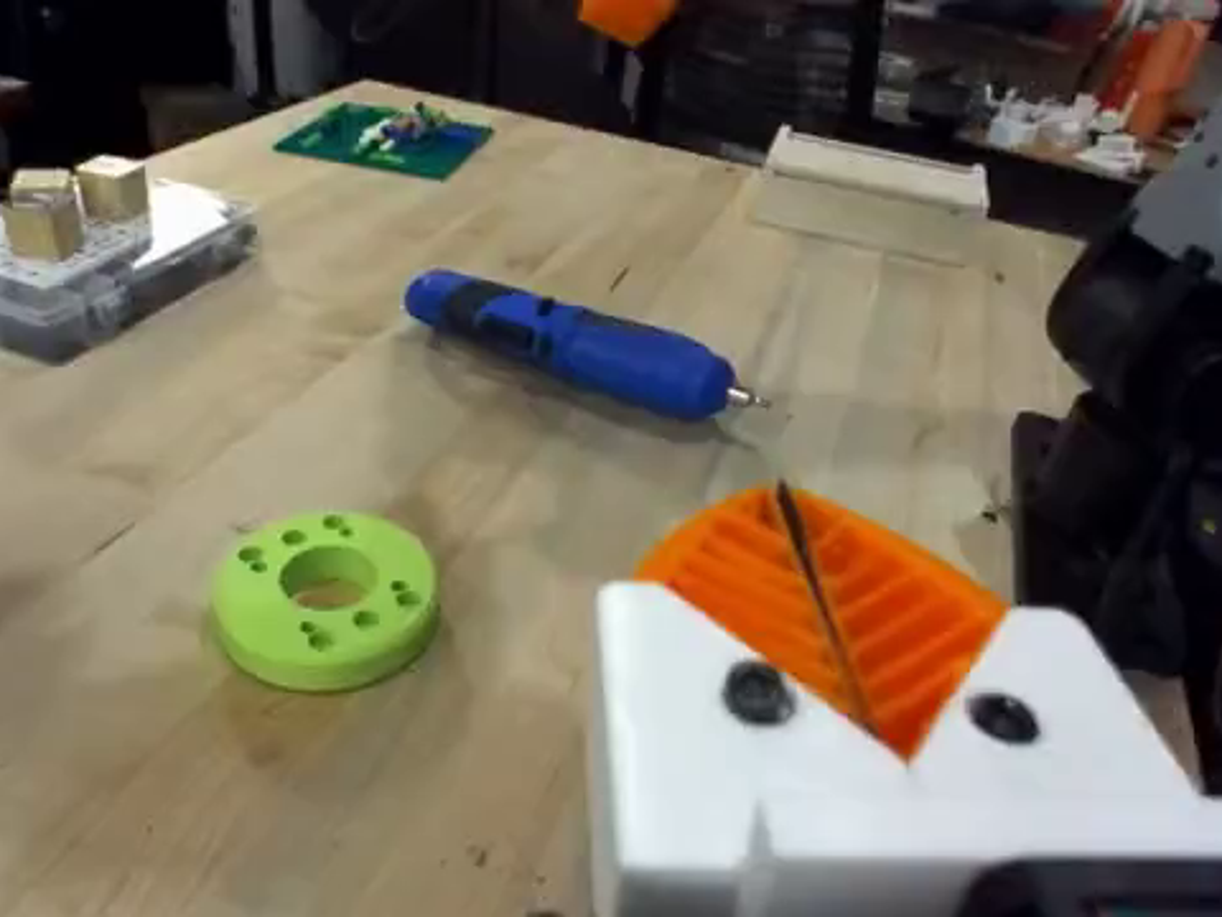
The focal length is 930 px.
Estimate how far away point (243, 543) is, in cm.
38.4
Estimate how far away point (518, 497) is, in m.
0.46
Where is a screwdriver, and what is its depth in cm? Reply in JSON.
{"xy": [568, 342], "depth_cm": 52.9}
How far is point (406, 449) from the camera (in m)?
0.49
